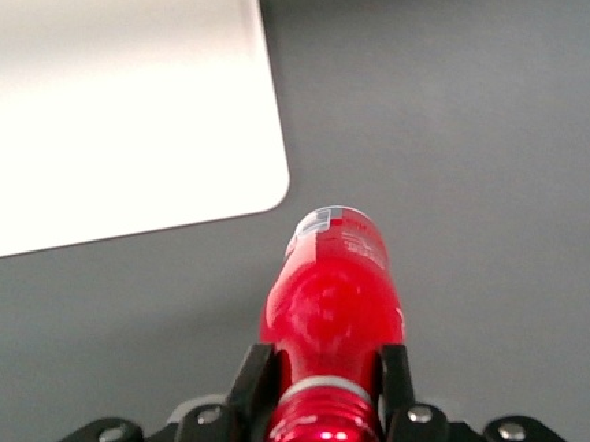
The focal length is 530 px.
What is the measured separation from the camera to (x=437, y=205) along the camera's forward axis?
1.792 ft

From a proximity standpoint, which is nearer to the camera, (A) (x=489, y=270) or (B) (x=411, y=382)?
(B) (x=411, y=382)

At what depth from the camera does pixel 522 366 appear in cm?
56.5

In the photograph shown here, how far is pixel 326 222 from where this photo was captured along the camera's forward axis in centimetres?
23.6

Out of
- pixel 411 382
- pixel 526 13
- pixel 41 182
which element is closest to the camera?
pixel 411 382

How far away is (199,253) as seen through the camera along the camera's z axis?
22.09 inches

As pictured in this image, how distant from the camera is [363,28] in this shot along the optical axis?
52.6 cm

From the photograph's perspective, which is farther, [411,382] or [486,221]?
[486,221]

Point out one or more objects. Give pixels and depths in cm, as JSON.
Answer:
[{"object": "coke bottle", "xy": [330, 301], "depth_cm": 15.4}]

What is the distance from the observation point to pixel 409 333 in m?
0.564

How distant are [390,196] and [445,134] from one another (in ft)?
0.284

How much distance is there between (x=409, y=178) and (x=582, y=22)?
248 mm

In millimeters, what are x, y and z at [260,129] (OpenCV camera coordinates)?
(-34, -94, 542)

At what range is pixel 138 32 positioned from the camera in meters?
0.534

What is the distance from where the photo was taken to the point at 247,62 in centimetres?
53.4

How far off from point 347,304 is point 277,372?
0.027 meters

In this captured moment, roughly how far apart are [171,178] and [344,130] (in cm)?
18.2

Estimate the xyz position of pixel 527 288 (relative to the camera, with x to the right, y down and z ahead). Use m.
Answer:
(0.253, 0.074, 0.554)
